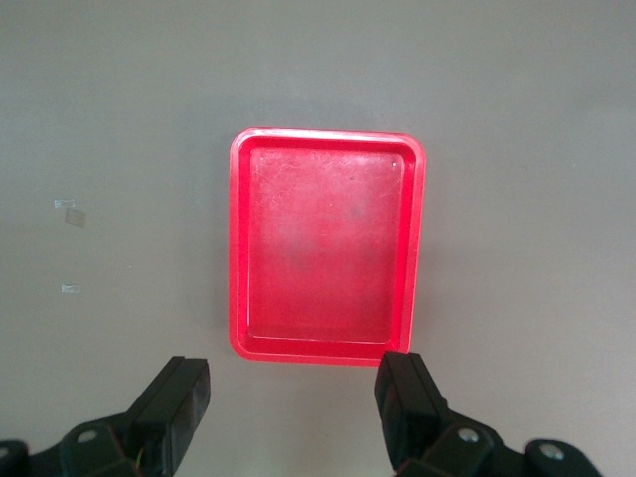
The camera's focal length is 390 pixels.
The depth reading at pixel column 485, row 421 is 60.5 cm.
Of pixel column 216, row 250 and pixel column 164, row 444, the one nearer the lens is pixel column 164, row 444.
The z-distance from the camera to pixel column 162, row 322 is 59.2 cm.
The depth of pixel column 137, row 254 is 57.7 cm.
